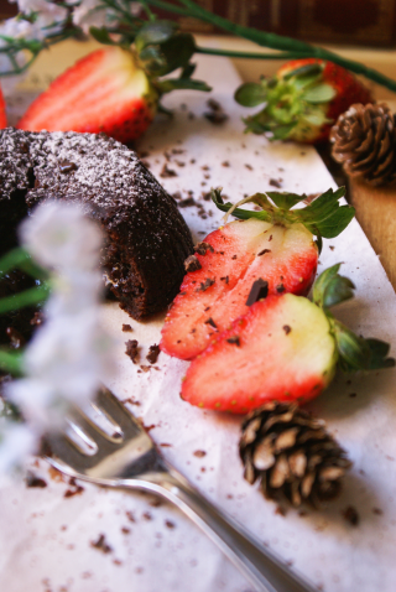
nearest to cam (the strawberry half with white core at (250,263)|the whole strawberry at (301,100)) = the strawberry half with white core
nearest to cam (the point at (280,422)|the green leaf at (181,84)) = the point at (280,422)
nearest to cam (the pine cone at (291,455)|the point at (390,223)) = the pine cone at (291,455)
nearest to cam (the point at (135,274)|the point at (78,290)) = the point at (78,290)
